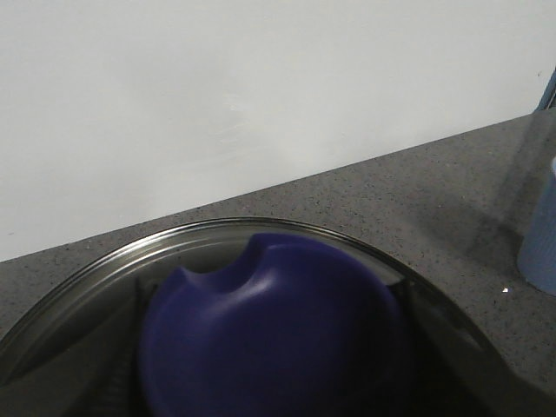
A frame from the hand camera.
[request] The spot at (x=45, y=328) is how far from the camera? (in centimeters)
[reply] 16
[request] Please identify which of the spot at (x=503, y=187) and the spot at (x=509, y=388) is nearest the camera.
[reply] spot at (x=509, y=388)
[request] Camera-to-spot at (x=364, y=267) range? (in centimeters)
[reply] 11
